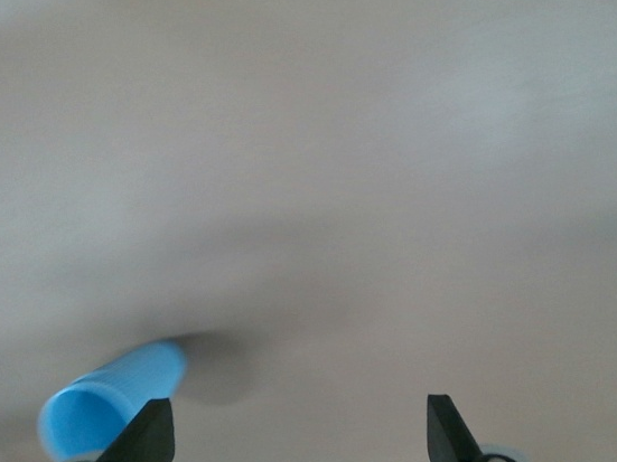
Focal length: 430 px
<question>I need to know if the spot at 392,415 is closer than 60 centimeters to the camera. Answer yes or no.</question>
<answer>yes</answer>
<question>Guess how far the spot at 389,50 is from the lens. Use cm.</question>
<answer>around 40.4 centimeters</answer>
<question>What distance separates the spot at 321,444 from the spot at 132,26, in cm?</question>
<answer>around 48.0 centimeters</answer>
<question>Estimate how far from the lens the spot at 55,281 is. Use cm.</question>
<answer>around 49.1 centimeters</answer>
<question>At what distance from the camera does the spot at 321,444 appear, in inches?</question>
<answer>around 18.9 inches</answer>
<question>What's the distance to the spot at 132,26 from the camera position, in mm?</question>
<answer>around 433 millimeters</answer>
